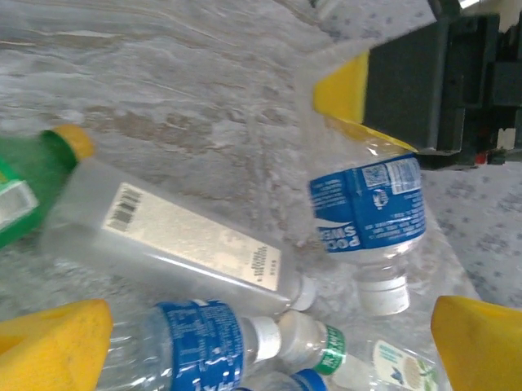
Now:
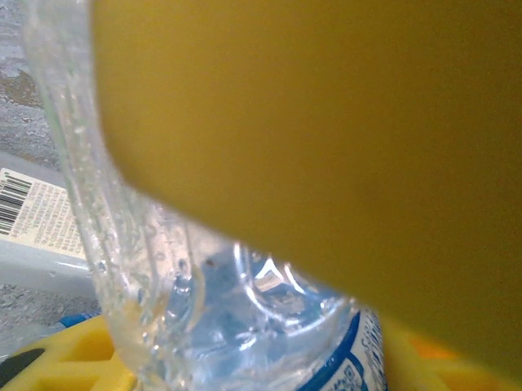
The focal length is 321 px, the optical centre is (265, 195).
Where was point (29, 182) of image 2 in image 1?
[140, 193]
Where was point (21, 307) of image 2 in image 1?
[122, 295]
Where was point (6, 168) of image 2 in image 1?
[127, 182]
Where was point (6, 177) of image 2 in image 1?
[125, 189]
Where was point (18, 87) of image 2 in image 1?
[126, 123]
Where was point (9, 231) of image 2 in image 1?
[126, 229]
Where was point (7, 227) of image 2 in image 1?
[125, 226]
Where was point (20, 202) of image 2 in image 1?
[134, 208]
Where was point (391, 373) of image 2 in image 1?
on the gripper
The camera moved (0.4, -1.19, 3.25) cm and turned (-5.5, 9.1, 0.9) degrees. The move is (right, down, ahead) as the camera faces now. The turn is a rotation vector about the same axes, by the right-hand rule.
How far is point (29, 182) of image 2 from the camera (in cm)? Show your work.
Same point in image 1: (140, 193)
Lens distortion: small
Corrected for the turn = (140, 193) rotated by (5.5, -9.1, -0.9) degrees = (76, 163)
Shift in x = 76 - 29 = 47 px
Pixels from centre = 76 - 265 = -189 px
Depth = (focal length * move right - pixels from centre * move ahead) / shift = (321 * 0.4 - (-189) * 3.25) / 47 = (128.4 - (-614.25)) / 47 = 742.65 / 47 = 15.8 cm
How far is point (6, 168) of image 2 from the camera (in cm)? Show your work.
Same point in image 1: (127, 182)
Lens distortion: small
Corrected for the turn = (127, 182) rotated by (5.5, -9.1, -0.9) degrees = (60, 151)
Shift in x = 60 - 6 = 54 px
Pixels from centre = 60 - 265 = -205 px
Depth = (focal length * move right - pixels from centre * move ahead) / shift = (321 * 0.4 - (-205) * 3.25) / 54 = (128.4 - (-666.25)) / 54 = 794.65 / 54 = 14.7 cm
